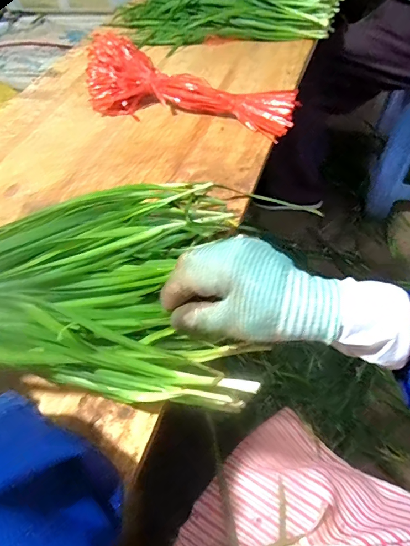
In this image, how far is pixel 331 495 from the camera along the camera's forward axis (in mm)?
377

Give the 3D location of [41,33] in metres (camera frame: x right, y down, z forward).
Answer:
(-0.610, -0.892, 1.421)

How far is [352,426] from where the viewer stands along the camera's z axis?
0.87 metres

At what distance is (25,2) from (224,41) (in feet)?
4.89

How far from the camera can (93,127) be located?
573mm

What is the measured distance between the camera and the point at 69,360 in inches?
11.44

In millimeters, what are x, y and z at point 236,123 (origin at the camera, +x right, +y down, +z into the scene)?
(44, -212, 540)

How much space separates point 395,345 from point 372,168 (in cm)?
110.3

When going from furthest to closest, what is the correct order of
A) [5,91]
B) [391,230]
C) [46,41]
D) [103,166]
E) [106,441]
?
[46,41], [391,230], [5,91], [103,166], [106,441]

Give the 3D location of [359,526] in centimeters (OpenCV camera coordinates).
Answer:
(14.2, 23.3, 35.9)

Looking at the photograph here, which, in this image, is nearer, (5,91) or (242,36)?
(242,36)

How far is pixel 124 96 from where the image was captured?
22.65 inches

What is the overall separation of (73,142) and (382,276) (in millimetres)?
942

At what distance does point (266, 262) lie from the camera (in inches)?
10.92

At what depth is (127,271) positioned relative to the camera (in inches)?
13.02

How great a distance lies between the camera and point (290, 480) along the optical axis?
0.39 metres

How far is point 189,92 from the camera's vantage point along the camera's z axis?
21.29 inches

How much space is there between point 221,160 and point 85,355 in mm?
315

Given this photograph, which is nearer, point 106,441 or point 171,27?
point 106,441

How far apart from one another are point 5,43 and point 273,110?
1.36 meters

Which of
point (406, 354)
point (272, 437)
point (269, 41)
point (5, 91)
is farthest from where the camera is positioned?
point (5, 91)

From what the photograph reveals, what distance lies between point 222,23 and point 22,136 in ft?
1.38

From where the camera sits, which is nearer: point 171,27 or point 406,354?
point 406,354
